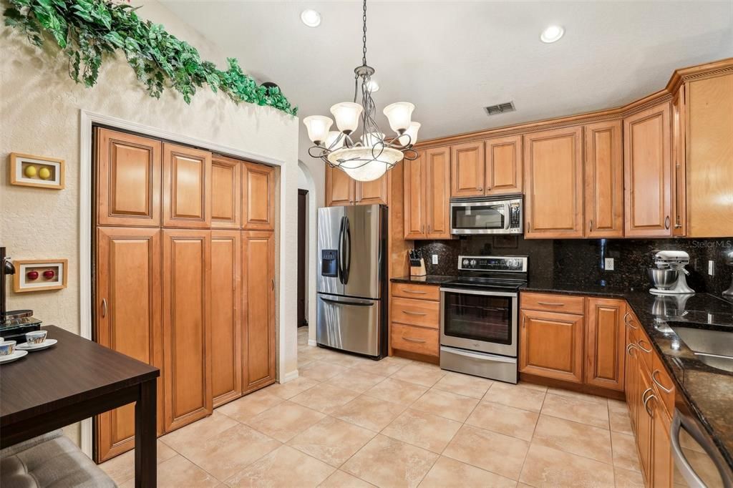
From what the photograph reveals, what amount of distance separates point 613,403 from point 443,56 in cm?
310

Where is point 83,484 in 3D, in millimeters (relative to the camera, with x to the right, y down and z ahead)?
(-833, 709, 1042)

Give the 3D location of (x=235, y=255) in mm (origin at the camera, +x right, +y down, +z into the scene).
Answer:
(-1048, 89, 2826)

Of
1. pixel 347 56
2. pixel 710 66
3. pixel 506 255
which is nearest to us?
pixel 710 66

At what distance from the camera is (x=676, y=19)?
7.22 feet

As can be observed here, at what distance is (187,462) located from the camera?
2051 millimetres

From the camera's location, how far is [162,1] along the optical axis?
2.64 metres

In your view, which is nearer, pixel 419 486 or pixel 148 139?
pixel 419 486

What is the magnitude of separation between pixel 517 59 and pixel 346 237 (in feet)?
7.63

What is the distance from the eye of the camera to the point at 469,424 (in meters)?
2.51

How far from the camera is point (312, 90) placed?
135 inches

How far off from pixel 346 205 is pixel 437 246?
1.21 meters

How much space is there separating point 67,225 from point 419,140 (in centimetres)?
332

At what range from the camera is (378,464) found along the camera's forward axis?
2061 millimetres

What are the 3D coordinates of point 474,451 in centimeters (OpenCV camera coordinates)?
(67, 128, 219)

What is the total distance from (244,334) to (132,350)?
86 cm

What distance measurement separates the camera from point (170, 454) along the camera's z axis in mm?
2119

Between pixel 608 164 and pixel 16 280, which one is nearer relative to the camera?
pixel 16 280

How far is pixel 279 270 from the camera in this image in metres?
3.16

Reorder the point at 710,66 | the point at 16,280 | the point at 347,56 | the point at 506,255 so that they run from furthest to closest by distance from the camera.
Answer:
the point at 506,255 > the point at 347,56 > the point at 710,66 > the point at 16,280

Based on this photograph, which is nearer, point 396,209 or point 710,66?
point 710,66

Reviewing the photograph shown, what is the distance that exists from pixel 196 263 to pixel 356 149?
1406mm

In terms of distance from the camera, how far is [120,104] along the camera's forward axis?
81.7 inches
